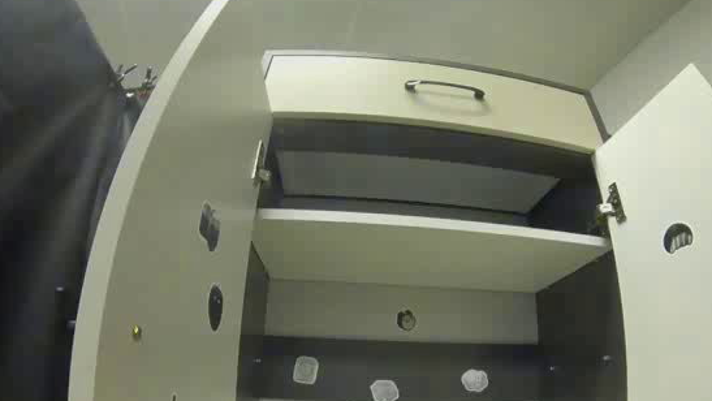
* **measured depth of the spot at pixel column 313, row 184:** 754 mm
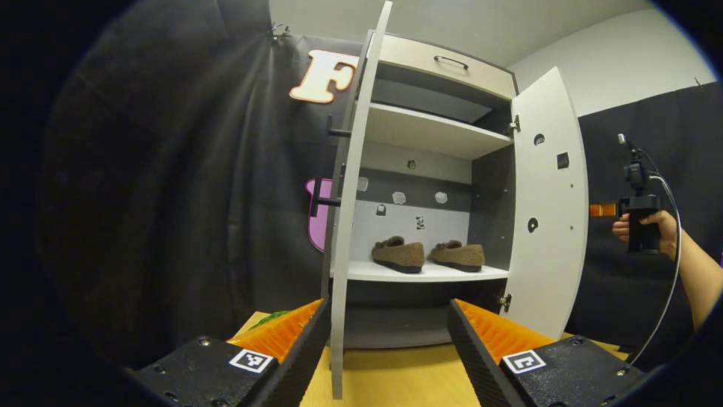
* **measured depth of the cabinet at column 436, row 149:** 794 mm
